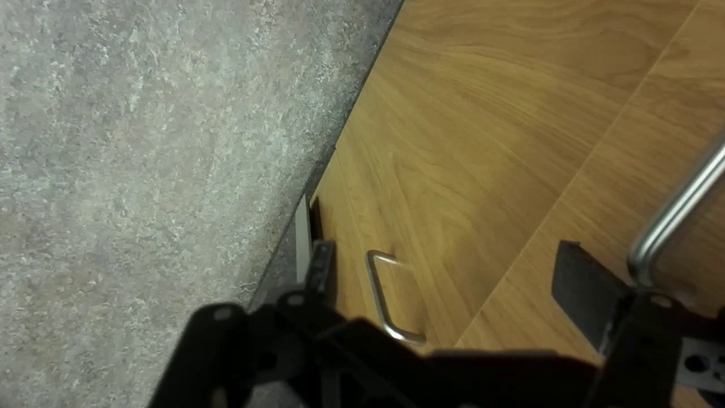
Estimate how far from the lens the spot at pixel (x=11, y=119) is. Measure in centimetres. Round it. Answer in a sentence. In camera coordinates, the spot at pixel (x=11, y=119) has a depth of 81 centimetres.
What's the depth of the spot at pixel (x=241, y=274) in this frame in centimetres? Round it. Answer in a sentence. The distance between the lens and the spot at pixel (x=241, y=274) is 104 centimetres.
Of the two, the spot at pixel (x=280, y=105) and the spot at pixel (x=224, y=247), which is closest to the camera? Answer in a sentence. Comparing how far the spot at pixel (x=280, y=105) and the spot at pixel (x=224, y=247) are from the camera, the nearer is the spot at pixel (x=280, y=105).
